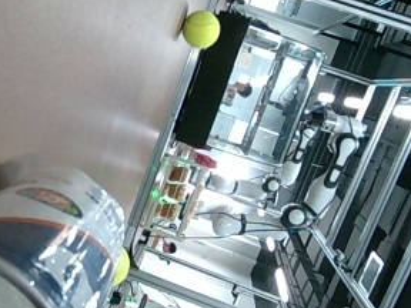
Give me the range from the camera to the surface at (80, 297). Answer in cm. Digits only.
15.4

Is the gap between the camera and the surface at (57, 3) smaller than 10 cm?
Nope

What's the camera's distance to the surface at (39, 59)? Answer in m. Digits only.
0.279

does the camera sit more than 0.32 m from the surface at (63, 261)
Nope

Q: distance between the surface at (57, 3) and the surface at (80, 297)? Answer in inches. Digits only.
6.9

